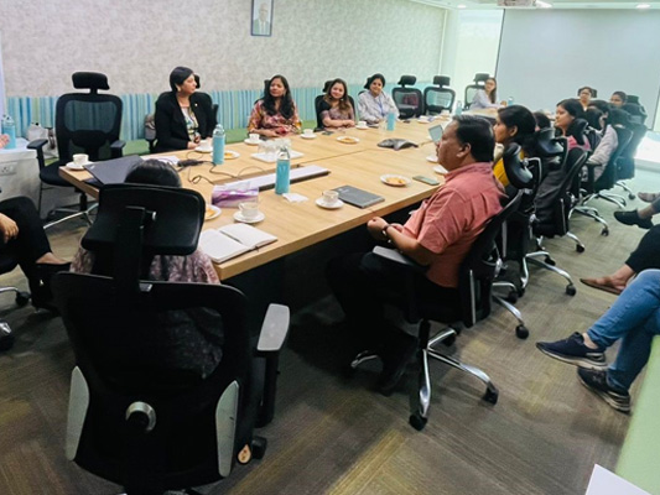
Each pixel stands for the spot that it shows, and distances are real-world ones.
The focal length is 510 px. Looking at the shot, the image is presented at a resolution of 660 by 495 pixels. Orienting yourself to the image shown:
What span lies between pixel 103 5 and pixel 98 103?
120cm

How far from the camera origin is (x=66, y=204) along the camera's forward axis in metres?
4.32

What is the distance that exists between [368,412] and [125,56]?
422cm

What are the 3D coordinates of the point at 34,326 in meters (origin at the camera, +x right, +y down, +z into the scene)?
(-1.47, 0.39, 2.64)

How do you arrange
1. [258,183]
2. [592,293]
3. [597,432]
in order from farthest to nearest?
1. [592,293]
2. [258,183]
3. [597,432]

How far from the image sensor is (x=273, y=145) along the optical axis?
3.42 meters

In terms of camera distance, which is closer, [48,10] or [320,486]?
[320,486]

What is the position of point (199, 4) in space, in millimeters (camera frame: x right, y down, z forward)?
(-1322, -2493, 5325)

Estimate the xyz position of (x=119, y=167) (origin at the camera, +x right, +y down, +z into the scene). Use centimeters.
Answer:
(-103, -39, 258)

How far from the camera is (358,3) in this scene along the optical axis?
736 centimetres

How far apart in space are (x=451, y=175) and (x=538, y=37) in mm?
8022

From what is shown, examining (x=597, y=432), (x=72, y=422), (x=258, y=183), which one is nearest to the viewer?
(x=72, y=422)

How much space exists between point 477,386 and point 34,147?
333cm

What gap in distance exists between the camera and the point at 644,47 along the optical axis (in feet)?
25.1

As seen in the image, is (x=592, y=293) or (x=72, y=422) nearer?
(x=72, y=422)

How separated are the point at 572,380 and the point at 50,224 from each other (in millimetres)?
3539

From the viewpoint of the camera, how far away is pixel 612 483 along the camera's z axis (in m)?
1.12

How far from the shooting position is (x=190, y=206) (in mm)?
1073

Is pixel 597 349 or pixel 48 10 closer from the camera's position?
pixel 597 349

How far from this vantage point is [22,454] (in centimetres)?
184

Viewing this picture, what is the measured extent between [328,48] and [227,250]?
6.02 m

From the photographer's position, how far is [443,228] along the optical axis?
1.90 meters

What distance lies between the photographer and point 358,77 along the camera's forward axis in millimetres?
7894
